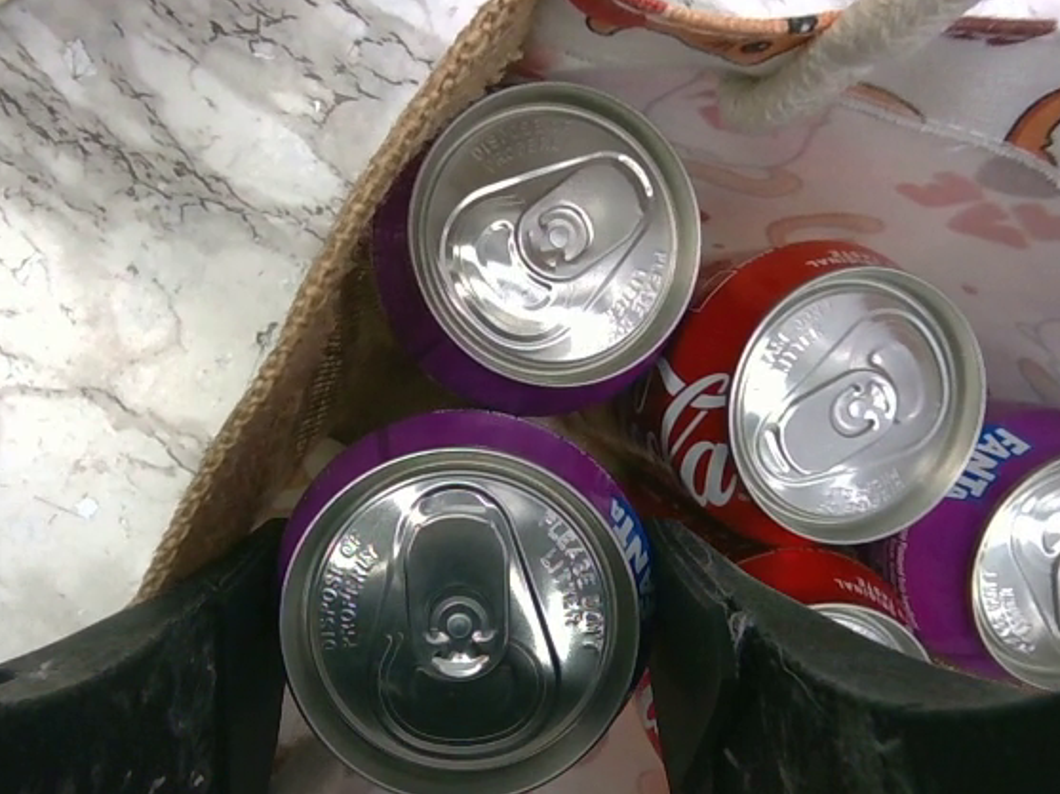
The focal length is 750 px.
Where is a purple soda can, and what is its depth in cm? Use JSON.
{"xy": [537, 244], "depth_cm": 12.8}
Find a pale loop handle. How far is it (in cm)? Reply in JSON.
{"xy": [897, 16], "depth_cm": 8.8}
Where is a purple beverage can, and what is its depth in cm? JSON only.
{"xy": [1003, 574], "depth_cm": 15.9}
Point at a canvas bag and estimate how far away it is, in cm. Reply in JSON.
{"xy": [956, 155], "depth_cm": 13.4}
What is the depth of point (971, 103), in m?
0.119
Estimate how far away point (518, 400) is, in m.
0.136
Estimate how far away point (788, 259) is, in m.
0.150
